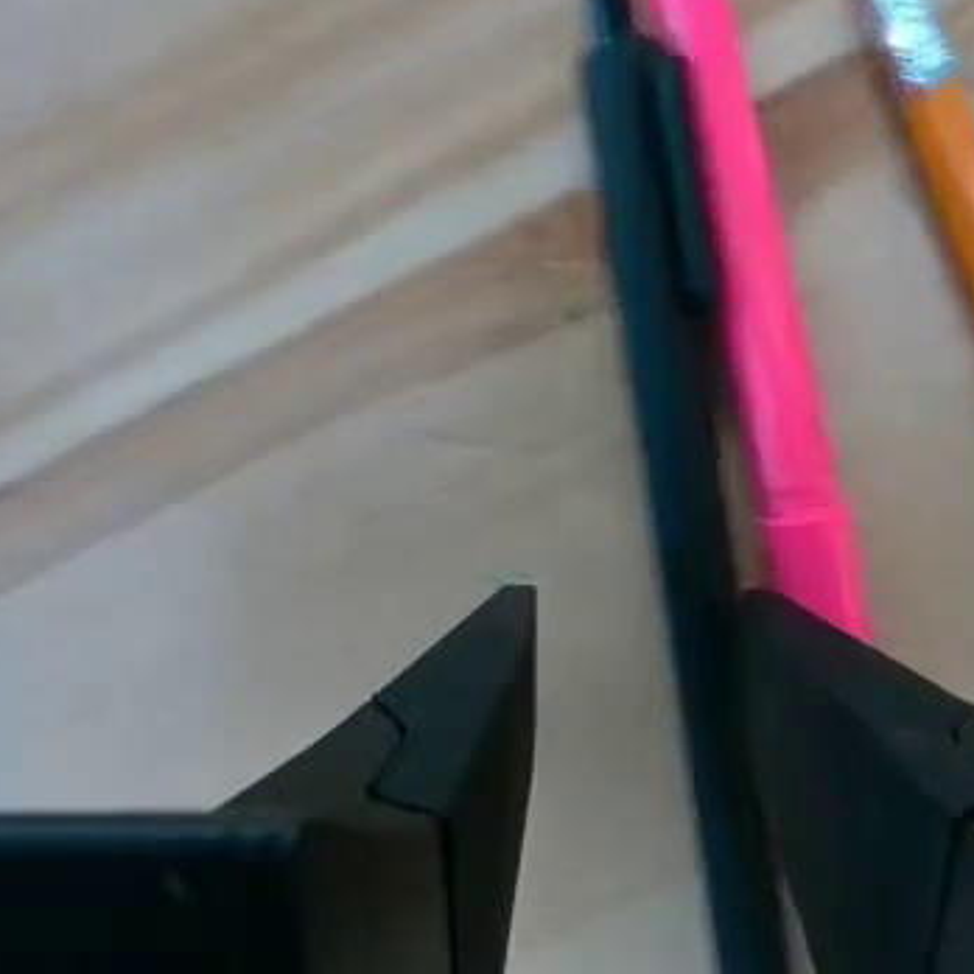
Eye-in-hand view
Should the hand be moved left or right to match up with the orange pencil? Reply in plain English. The lateral correction needed for the orange pencil is to the right.
Using the camera on the wrist, should the hand be nudged up or down to point right at the orange pencil? Reply in plain English. To line up on the orange pencil, the camera view shows the gripper should go up.
the black pen less than 1.1 in from the end effector fingertips no
